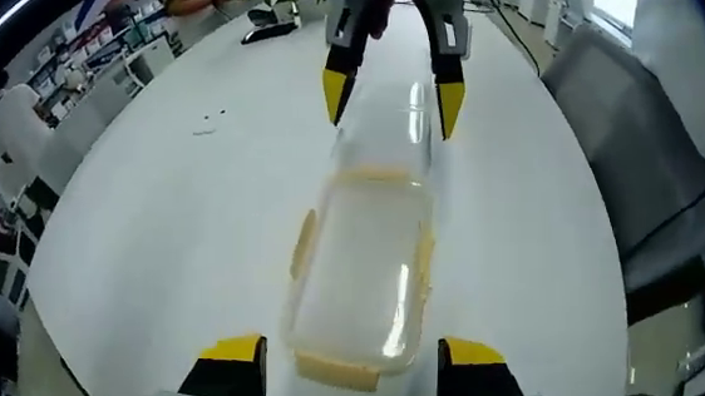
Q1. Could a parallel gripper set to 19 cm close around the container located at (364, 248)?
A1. Yes

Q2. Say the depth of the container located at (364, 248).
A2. Approximately 23.3 cm

